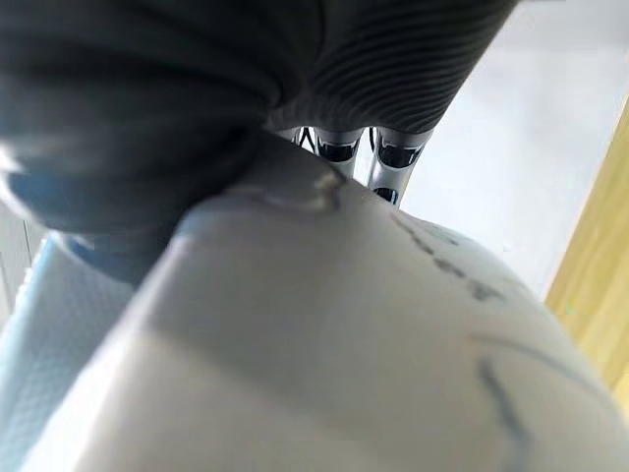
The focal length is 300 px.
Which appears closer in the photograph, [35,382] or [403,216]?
[35,382]

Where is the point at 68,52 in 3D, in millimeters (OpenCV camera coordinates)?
(-26, -22, 32)

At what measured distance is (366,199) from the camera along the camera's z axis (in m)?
0.076

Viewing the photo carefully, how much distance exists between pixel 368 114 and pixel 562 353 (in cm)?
8.7

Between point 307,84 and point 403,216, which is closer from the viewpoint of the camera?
point 307,84

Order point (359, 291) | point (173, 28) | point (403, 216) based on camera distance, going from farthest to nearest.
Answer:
1. point (403, 216)
2. point (359, 291)
3. point (173, 28)

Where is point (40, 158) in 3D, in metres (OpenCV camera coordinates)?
(-0.038, -0.013, 0.042)

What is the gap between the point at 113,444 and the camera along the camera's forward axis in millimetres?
38

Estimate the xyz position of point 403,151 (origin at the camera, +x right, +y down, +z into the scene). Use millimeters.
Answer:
(35, -34, 106)

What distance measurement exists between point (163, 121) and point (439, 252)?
6.3cm

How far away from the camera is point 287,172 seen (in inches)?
2.68

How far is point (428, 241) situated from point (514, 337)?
1.20 inches

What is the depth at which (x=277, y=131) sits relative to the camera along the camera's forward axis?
81 millimetres

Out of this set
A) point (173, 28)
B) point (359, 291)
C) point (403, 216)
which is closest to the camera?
point (173, 28)

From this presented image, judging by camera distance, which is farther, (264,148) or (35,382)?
(264,148)

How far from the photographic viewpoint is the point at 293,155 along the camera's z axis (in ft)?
0.232

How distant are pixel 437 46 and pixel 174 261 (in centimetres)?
5.6

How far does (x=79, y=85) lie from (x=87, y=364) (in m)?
0.039

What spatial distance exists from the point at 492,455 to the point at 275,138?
7.3 cm

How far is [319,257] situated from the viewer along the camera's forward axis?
6.1cm

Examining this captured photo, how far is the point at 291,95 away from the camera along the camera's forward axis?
6.0cm

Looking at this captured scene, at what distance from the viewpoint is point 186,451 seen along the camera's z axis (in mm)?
40

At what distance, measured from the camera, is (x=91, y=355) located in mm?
47
